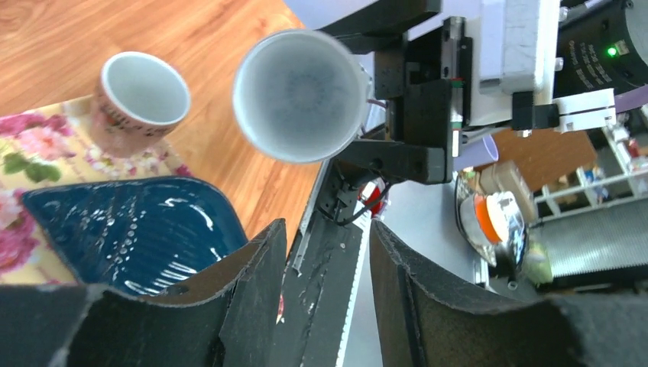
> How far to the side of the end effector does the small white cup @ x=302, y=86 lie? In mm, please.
Left by 13 millimeters.
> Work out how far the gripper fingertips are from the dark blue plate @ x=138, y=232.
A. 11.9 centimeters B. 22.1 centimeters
B
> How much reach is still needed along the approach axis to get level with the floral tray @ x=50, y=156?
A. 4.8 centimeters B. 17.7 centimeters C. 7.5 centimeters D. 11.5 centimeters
D
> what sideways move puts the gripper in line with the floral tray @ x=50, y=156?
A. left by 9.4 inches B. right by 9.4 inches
A
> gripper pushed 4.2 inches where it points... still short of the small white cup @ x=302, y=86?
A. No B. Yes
A
